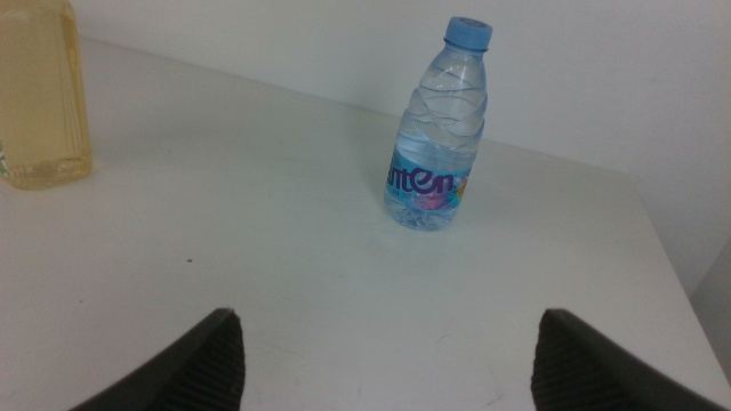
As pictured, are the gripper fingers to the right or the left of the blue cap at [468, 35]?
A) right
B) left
B) left
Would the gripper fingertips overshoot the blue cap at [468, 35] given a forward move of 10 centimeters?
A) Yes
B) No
B) No
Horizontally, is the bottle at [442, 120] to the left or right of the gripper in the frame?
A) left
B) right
B) right
